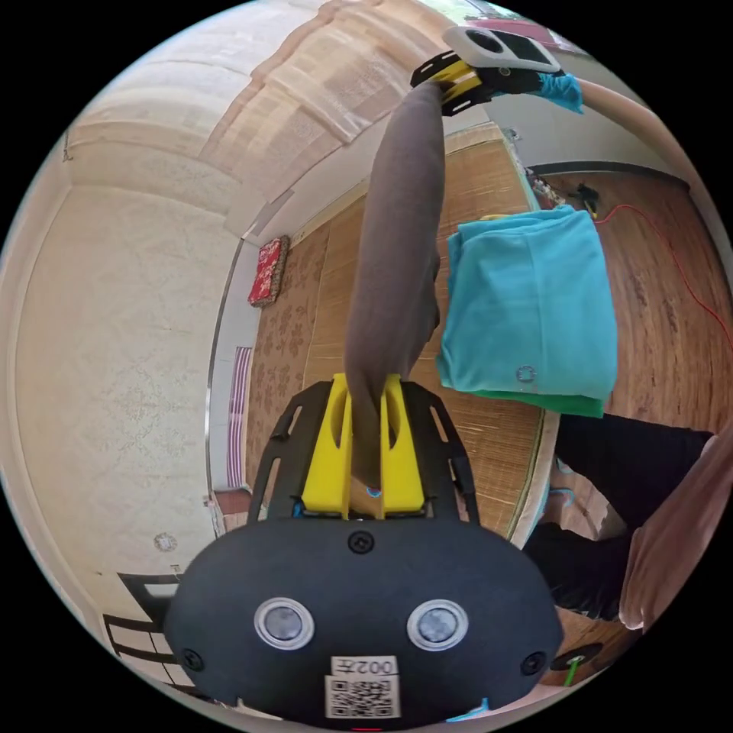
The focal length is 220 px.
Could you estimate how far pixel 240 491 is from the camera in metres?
1.617

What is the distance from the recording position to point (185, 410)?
1340mm

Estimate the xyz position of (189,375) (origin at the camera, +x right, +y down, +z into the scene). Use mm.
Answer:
(-1450, 20, 1372)

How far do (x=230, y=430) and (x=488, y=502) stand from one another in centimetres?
192.6

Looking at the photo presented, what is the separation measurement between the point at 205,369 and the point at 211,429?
50.4 cm

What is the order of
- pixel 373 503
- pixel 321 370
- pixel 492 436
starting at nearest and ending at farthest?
pixel 492 436
pixel 373 503
pixel 321 370

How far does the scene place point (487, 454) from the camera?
0.462 metres

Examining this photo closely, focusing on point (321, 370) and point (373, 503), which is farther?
point (321, 370)

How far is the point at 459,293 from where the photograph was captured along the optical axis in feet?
1.103

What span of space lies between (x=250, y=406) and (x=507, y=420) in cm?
182.7

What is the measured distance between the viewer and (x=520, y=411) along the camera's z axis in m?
0.427

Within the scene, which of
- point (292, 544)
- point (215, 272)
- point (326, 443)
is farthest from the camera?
point (215, 272)

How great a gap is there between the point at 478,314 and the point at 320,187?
4.471ft

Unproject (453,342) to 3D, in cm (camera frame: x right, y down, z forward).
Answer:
(13.8, -5.1, 34.3)

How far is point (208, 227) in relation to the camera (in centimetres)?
130.9

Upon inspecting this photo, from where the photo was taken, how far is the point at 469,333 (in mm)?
319

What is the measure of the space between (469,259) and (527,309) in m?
0.132

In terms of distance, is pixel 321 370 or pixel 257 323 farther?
pixel 257 323

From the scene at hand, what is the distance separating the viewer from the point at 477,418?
1.630 ft

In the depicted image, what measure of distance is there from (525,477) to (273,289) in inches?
69.36

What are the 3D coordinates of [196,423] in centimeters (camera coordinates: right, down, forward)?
(-143.2, 41.6, 140.6)

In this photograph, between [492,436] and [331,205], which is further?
[331,205]

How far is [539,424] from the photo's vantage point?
1.284 ft
